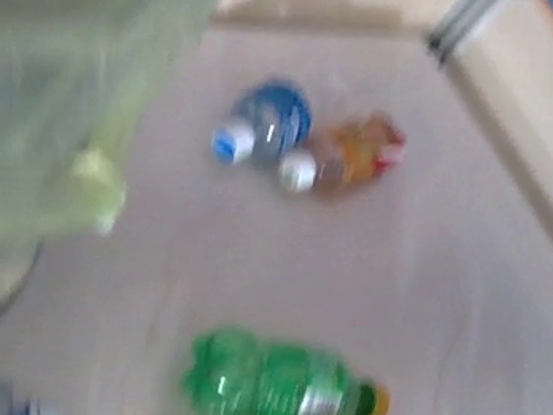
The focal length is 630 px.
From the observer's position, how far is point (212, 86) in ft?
2.045

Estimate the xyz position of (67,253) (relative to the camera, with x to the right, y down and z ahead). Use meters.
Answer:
(-0.152, 0.034, 0.454)

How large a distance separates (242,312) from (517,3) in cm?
59.7

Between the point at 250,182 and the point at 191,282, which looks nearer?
the point at 191,282

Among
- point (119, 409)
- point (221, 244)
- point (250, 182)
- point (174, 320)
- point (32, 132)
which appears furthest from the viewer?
point (250, 182)

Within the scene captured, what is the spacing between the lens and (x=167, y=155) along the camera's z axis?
548 mm

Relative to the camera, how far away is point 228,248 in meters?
0.522

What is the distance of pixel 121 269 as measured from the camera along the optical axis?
1.531ft

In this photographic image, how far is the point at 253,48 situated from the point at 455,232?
0.294 meters

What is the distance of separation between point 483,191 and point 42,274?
510mm

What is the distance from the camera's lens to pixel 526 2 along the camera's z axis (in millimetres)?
824

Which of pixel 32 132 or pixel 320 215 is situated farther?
pixel 320 215

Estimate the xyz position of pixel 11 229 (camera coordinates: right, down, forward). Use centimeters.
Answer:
(-9.8, 0.8, 23.1)

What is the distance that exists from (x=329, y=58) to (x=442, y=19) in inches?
9.72

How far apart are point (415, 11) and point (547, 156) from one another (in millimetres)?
260

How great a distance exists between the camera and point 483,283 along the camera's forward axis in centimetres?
64.4

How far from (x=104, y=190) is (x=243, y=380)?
18.2cm

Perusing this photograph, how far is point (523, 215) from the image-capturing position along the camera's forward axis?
0.747 metres

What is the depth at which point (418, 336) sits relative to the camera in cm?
56.3

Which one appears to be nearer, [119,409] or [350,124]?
[119,409]

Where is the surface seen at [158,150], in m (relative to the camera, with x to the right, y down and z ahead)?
(-0.103, -0.049, 0.546)

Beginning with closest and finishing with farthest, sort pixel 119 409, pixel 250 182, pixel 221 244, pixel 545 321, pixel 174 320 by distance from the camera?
pixel 119 409 → pixel 174 320 → pixel 221 244 → pixel 250 182 → pixel 545 321

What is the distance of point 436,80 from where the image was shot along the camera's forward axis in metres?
0.822
